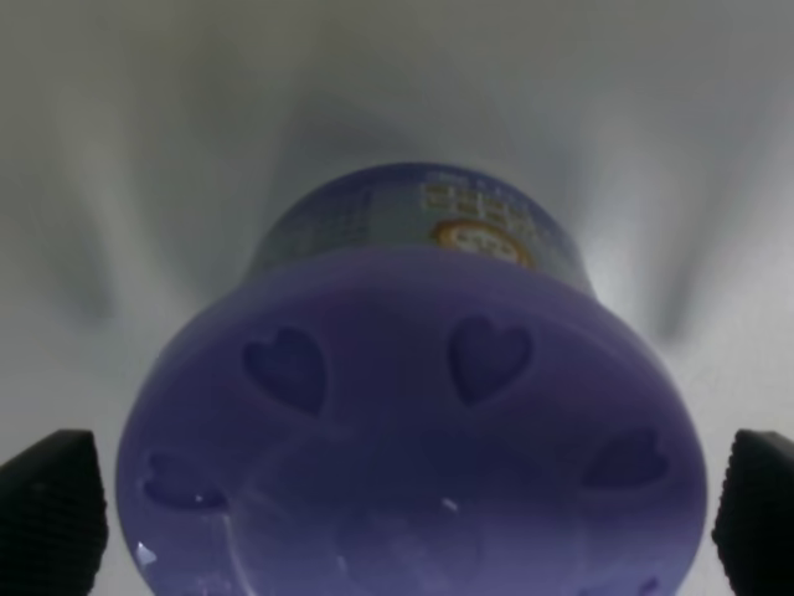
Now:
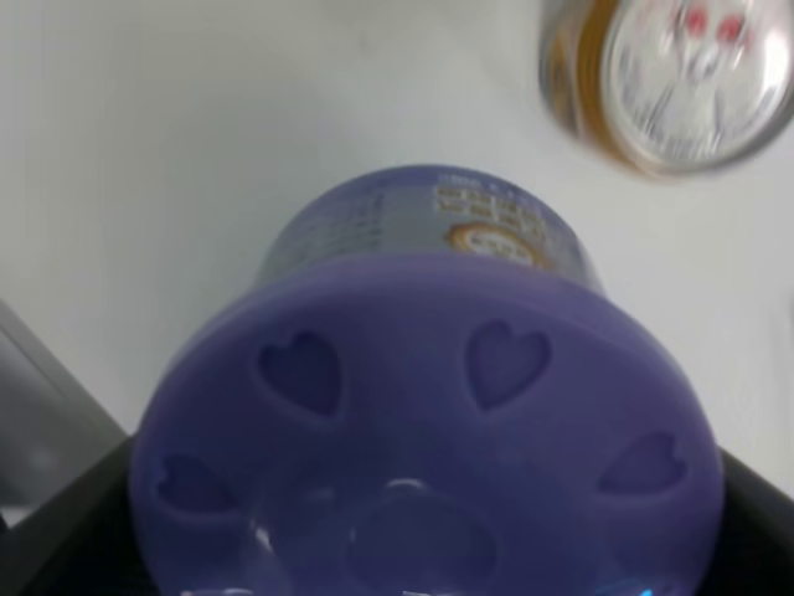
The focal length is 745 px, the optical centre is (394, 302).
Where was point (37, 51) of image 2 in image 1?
out of view
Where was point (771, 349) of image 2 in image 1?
out of view
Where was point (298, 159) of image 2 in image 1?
out of view
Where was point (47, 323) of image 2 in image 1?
out of view
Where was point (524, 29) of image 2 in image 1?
out of view
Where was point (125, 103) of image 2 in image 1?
out of view
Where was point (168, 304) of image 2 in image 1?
out of view
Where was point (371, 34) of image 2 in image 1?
out of view
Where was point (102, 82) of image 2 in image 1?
out of view
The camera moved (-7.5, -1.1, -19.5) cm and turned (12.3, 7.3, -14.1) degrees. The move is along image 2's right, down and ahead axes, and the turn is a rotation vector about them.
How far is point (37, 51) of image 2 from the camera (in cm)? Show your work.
In image 1: out of view, so can't triangulate
Depth ≈ 28.8 cm
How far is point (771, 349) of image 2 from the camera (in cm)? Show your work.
In image 1: out of view, so can't triangulate
Depth ≈ 32.9 cm
